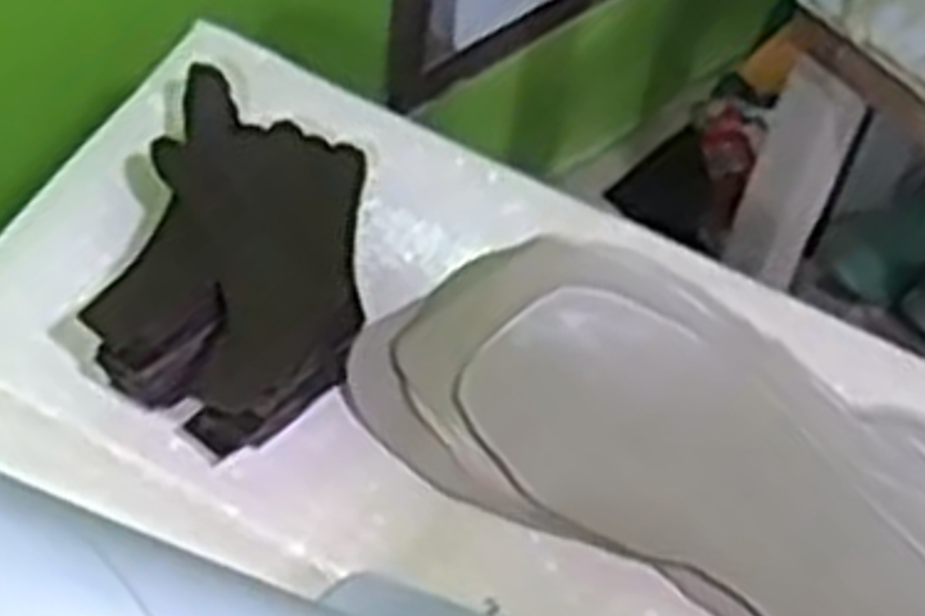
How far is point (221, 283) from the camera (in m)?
0.852
